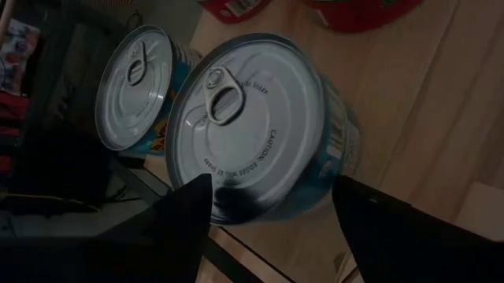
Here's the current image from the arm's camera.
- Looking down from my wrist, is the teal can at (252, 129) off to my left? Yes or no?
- yes
